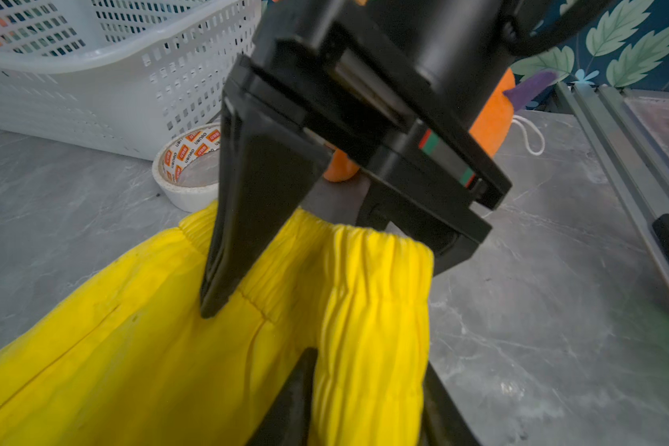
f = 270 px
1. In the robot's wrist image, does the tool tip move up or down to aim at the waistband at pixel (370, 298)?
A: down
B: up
B
